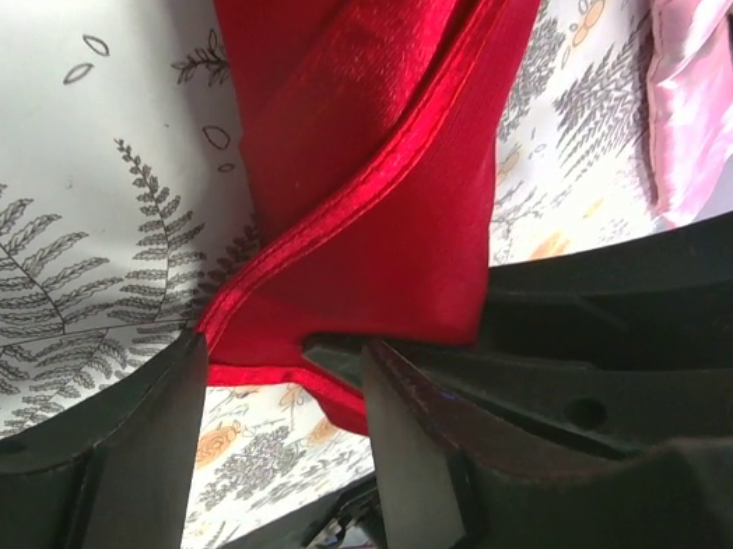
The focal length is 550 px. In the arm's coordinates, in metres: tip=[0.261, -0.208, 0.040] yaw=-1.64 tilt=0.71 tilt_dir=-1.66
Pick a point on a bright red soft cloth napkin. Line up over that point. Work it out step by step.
Bright red soft cloth napkin: pixel (374, 50)
Where the gripper would land: (258, 325)
Gap right in the image ≈ 0.013 m
Gap up in the image ≈ 0.084 m
Image right, in the arm's axes = (cos(yaw), sin(yaw)) = (cos(-1.64), sin(-1.64)) = (-0.069, -0.998)
Image up, in the arm's axes = (-sin(yaw), cos(yaw)) = (0.998, -0.069)
Move = gap right × image right + gap up × image up = 0.013 × (-0.069, -0.998) + 0.084 × (0.998, -0.069) = (0.083, -0.019) m
Target = tip + move = (0.261, -0.208) + (0.083, -0.019) = (0.344, -0.227) m
Distance to move = √(0.083² + (-0.019)²) = 0.085 m
Lined up before the move (within 0.02 m)? 0.085 ≥ 0.02, so no
